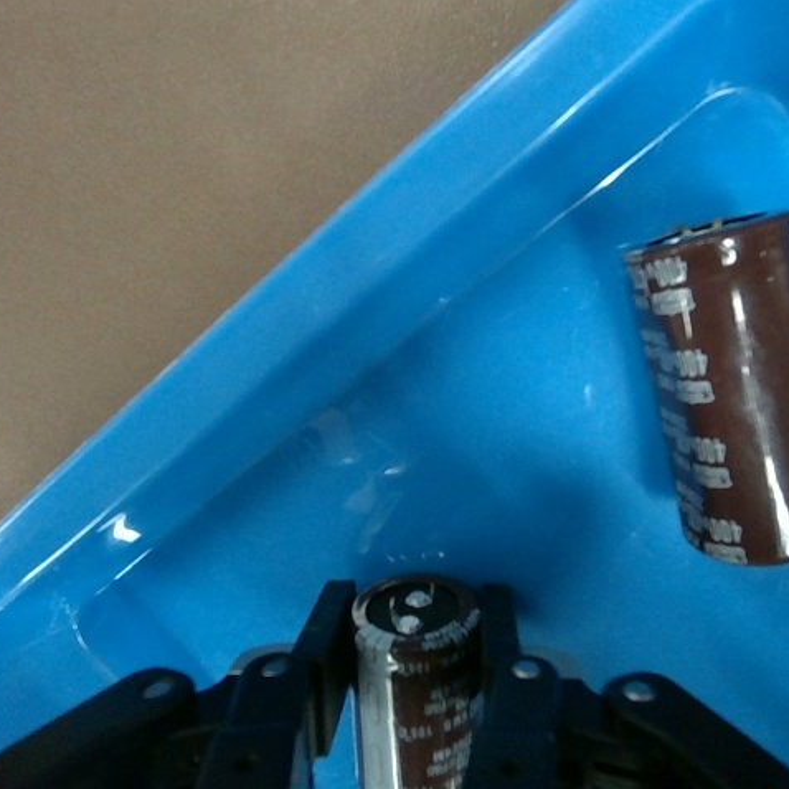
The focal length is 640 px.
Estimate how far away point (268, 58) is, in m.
0.13
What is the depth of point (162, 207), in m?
0.14
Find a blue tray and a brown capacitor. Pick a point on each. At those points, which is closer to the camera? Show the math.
Blue tray: pixel (426, 396), depth ≈ 14.2 cm
Brown capacitor: pixel (720, 289), depth ≈ 10.5 cm
Comparison: 10.5 < 14.2
Answer: brown capacitor
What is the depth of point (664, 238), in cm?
12.0
